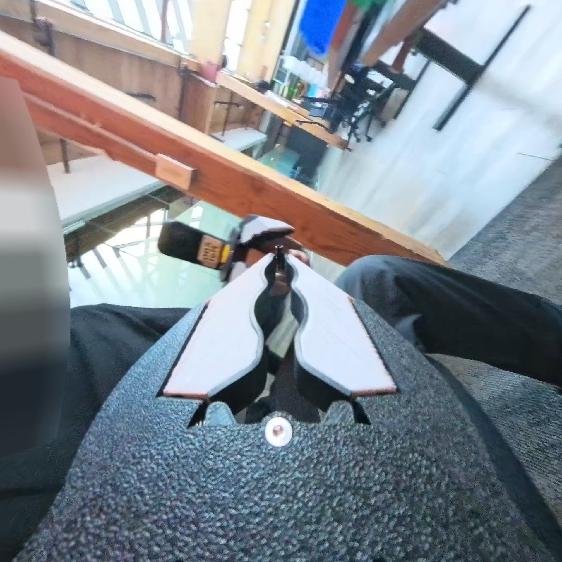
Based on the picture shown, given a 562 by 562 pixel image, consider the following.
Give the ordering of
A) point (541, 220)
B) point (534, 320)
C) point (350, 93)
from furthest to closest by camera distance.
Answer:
point (350, 93) > point (541, 220) > point (534, 320)

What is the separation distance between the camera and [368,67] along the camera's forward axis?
2598 millimetres

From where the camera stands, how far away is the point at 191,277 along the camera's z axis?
3272 millimetres

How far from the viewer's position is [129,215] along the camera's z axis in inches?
121.87

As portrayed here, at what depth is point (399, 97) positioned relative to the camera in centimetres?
265.6

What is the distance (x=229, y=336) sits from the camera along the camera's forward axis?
8.0 cm

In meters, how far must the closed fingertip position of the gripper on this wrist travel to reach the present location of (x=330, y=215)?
0.746

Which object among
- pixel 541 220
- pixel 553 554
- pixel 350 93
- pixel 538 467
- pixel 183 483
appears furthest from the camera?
pixel 350 93

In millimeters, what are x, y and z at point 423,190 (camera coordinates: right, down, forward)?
(838, -533, 1382)

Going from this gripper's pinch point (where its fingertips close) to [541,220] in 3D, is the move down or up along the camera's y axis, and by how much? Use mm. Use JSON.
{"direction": "up", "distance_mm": 163}

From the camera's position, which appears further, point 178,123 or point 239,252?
point 178,123

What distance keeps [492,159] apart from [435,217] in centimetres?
29.3

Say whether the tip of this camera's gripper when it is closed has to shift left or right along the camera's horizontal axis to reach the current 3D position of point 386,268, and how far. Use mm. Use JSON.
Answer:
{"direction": "right", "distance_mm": 192}

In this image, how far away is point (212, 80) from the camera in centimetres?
445.8

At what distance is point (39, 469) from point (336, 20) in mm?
1028

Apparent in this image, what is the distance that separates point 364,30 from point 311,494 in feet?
3.032

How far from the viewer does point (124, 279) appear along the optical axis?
2.981 metres

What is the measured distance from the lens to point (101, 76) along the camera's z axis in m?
2.983

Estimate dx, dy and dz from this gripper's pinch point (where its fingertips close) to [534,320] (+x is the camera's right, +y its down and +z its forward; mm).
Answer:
(379, 73, 199)

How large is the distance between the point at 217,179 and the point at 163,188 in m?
3.563

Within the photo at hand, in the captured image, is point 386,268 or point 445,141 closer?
point 386,268

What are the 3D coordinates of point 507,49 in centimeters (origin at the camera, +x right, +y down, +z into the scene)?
(112.3, -115.1, 117.1)

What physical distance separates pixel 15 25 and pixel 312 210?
3.289 meters

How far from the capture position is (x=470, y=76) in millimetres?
1292

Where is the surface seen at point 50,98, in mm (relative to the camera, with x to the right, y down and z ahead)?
(-742, -588, 760)

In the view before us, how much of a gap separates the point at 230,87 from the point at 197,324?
5.816 meters
